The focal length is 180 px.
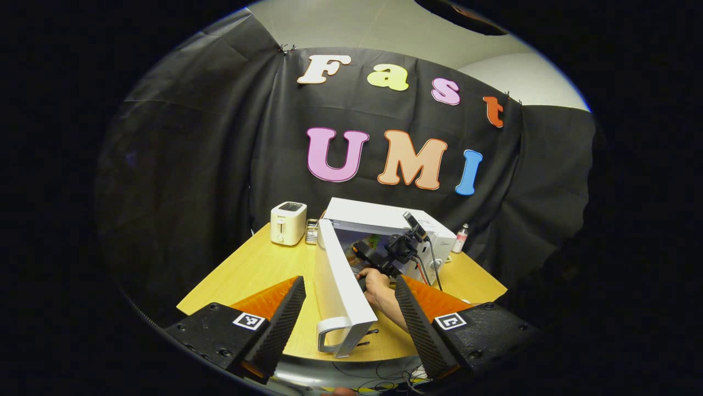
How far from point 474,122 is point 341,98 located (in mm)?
780

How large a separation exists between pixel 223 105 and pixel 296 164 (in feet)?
1.69

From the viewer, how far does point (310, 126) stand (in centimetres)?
80.1

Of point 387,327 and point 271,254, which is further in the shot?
point 271,254

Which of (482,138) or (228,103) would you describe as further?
(482,138)

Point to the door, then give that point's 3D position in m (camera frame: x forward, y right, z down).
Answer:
(340,286), at (0.212, -0.015, 0.129)

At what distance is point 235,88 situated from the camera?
1.579ft

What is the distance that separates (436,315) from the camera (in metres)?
0.08

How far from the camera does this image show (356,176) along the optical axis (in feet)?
2.79

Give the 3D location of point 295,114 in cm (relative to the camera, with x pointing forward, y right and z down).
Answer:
(78.1, -29.2, -51.8)

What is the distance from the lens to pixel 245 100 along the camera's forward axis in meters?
0.58

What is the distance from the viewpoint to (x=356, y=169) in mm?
844

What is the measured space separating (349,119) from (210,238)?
91.8 centimetres

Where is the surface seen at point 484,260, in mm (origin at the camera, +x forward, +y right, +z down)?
(849, 871, 440)

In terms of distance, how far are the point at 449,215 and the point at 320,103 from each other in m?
0.97

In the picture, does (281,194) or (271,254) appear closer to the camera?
(271,254)

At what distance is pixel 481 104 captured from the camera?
0.71 m

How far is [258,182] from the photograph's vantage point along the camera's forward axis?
0.82 metres

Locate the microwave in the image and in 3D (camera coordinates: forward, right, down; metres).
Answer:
[384, 220], at (0.510, 0.098, 0.061)
